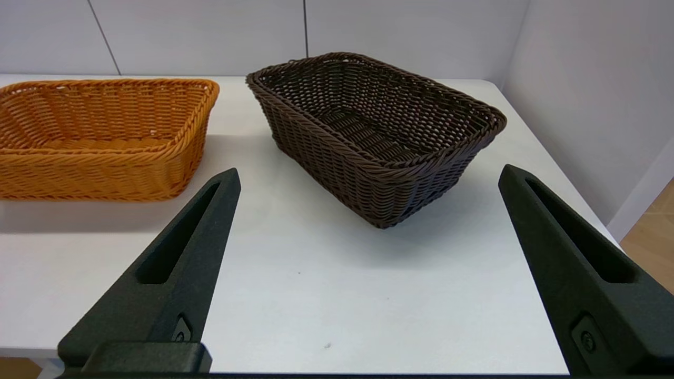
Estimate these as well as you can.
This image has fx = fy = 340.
Operator: What's the camera's distance to the dark brown basket at (376,132)?
Robot: 0.598 m
Operator: From the camera's point of view, which is nearer: the point at (109,200) or the point at (321,332)?
Robot: the point at (321,332)
Operator: I want the one farther from the camera, the point at (596,188) or the counter at (295,294).
Robot: the point at (596,188)
Operator: The dark brown basket at (376,132) and the counter at (295,294): distance?
Robot: 0.356 m
Operator: Out of the point at (328,248) and the point at (125,347), which one is the farther away?
Robot: the point at (328,248)
Operator: Camera distance of the point at (495,154)?
Robot: 0.569 m
Operator: The point at (29,136) — depth?
Robot: 0.546 m
